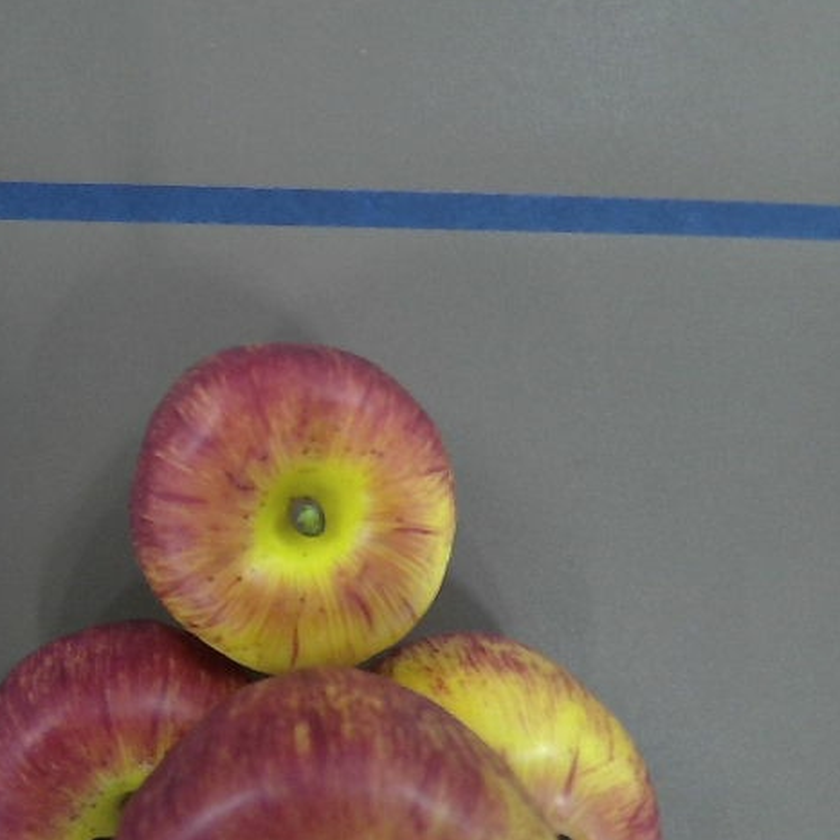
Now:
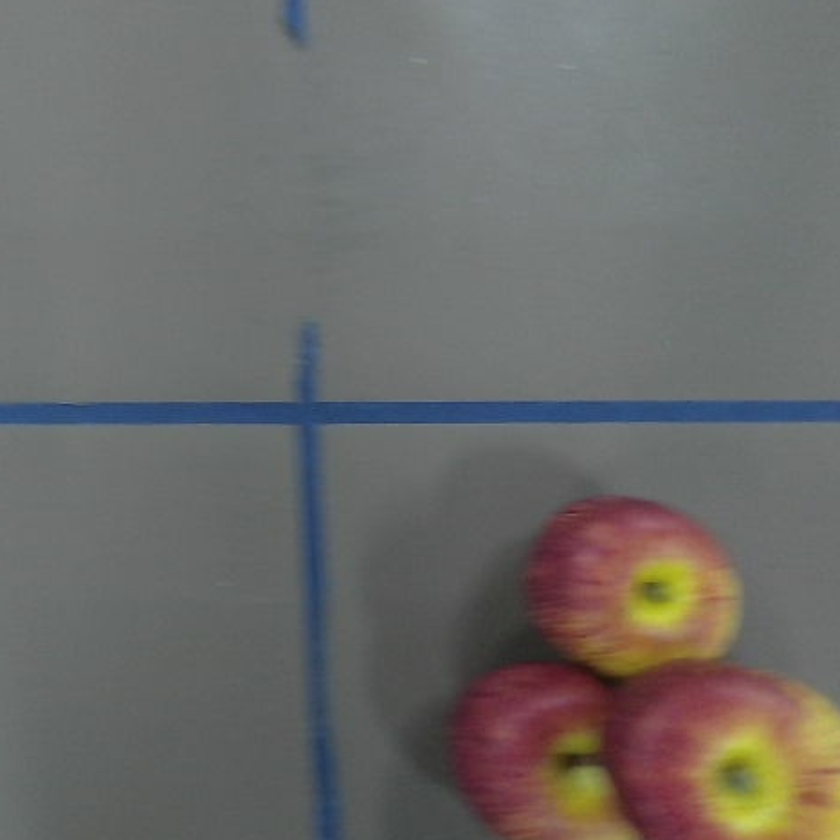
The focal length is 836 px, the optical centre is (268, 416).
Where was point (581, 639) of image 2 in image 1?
[163, 598]
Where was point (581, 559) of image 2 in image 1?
[172, 454]
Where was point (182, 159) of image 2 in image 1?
out of view
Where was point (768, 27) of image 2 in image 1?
out of view
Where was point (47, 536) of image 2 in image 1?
out of view
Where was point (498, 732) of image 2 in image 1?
[1, 763]
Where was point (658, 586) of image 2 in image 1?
[314, 506]
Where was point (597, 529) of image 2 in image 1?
[212, 398]
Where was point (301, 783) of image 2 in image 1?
out of view
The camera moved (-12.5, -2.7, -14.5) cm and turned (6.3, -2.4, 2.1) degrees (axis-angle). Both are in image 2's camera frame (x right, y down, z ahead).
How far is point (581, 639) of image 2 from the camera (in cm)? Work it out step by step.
Match in image 1: (163, 598)
Lens distortion: small
With the camera's turn undone = (163, 598) rotated by (-6.3, 2.4, -2.1) degrees = (204, 699)
Shift in x = 204 - 581 = -377 px
Pixels from centre = 204 - 268 = -64 px
Depth = (focal length * move right - pixels from centre * move ahead) / shift = (836 * (-12.5) - (-64) * (-14.5)) / (-377) = (-10450 - 928) / (-377) = -11378 / (-377) = 30.2 cm
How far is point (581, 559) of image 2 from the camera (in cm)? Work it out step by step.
Match in image 1: (172, 454)
Lens distortion: small
With the camera's turn undone = (172, 454) rotated by (-6.3, 2.4, -2.1) degrees = (210, 550)
Shift in x = 210 - 581 = -371 px
Pixels from centre = 210 - 268 = -58 px
Depth = (focal length * move right - pixels from centre * move ahead) / shift = (836 * (-12.5) - (-58) * (-14.5)) / (-371) = (-10450 - 841) / (-371) = -11291 / (-371) = 30.4 cm
